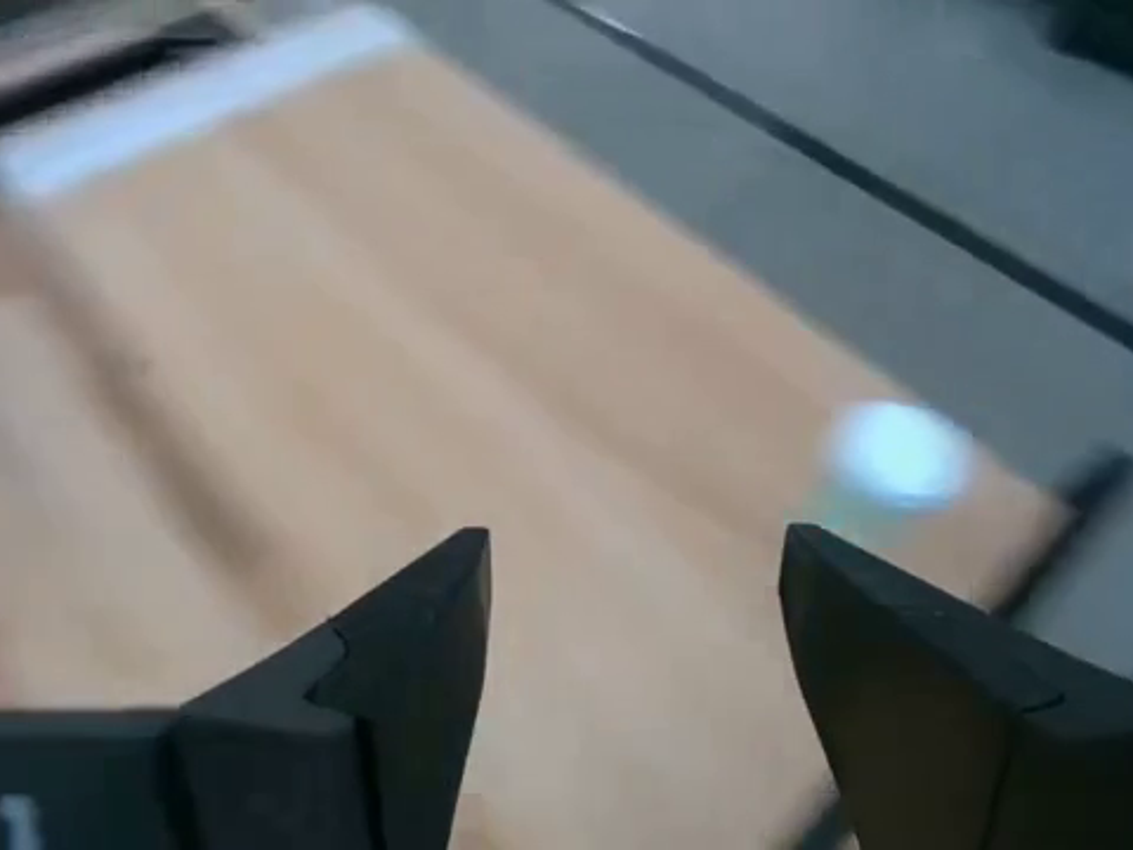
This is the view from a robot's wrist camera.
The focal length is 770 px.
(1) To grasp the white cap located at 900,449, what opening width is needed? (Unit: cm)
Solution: 4.8 cm
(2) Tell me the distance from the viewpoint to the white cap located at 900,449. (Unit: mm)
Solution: 257 mm
